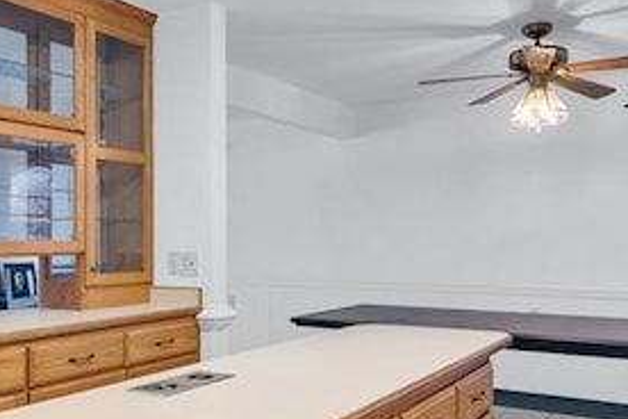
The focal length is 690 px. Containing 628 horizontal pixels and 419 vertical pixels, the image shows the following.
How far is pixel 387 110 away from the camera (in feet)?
19.4

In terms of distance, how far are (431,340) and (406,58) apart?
2499mm

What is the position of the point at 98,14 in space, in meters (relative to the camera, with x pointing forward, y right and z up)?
(3.36, -1.03, 0.92)

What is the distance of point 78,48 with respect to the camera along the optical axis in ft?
10.8

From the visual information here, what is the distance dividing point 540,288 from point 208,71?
3083 millimetres

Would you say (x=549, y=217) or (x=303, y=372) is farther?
(x=549, y=217)

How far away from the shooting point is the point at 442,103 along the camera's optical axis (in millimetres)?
5638

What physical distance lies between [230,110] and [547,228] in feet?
8.14

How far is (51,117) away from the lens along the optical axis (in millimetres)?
3136

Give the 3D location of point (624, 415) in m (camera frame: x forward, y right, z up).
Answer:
(3.84, 1.73, -1.16)

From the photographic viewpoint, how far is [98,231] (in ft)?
11.1

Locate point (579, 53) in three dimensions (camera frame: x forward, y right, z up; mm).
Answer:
(4306, 1604, 934)

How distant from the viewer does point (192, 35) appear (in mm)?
3523

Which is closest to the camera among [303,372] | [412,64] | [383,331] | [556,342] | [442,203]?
[303,372]

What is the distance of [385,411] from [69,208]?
216cm

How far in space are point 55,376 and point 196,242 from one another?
1.01m

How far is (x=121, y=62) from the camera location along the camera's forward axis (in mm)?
3574

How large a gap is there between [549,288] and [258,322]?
2807 millimetres

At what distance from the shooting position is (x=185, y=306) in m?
3.39

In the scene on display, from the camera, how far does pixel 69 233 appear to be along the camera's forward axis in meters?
3.21

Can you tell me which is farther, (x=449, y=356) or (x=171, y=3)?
(x=171, y=3)

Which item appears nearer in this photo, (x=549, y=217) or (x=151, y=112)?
(x=151, y=112)

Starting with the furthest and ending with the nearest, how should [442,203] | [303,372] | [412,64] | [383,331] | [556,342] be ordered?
[442,203]
[412,64]
[556,342]
[383,331]
[303,372]
